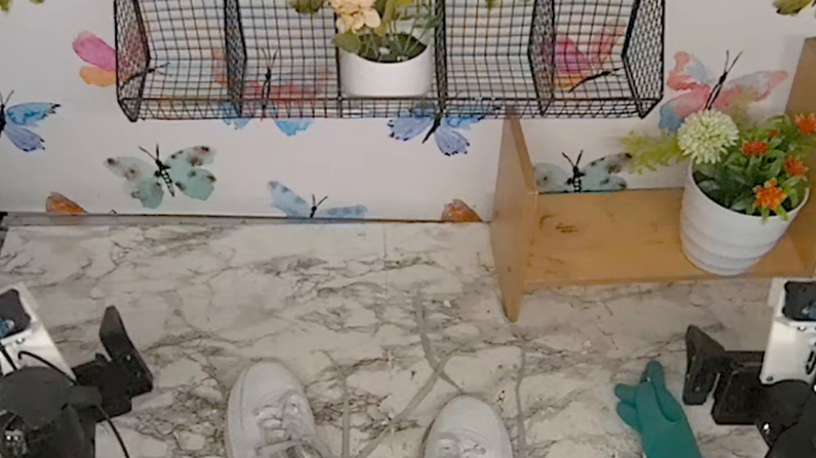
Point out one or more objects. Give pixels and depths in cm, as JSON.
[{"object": "white pot orange flowers", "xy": [744, 181], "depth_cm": 99.9}, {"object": "wooden shelf stand", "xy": [546, 239], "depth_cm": 113.0}]
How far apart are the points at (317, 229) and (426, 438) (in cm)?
37.1
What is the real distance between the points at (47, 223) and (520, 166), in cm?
66.9
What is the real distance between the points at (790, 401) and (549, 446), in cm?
30.6
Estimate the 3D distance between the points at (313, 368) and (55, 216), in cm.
46.7
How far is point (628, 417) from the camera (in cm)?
102.2
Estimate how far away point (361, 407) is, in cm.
104.4
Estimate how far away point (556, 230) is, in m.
1.122
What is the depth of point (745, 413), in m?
0.805
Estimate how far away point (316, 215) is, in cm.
126.2
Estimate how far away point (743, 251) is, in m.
1.038
